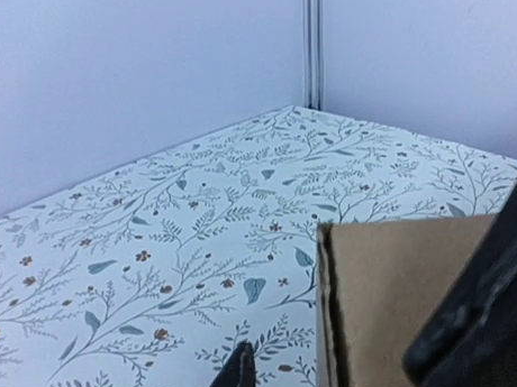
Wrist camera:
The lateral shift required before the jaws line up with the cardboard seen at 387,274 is 1.6 cm to the right.
